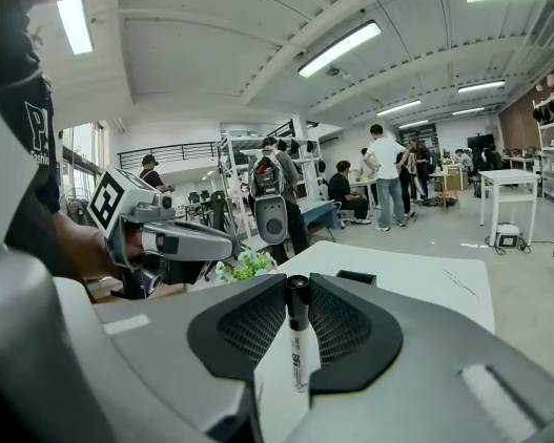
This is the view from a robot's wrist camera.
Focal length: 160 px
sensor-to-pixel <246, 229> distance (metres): 2.39
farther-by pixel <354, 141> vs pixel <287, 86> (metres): 2.26
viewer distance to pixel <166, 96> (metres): 1.95
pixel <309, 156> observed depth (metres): 3.15
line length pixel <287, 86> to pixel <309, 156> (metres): 1.52
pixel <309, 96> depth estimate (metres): 2.84
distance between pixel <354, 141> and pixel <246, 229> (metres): 4.86
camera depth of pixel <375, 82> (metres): 2.05
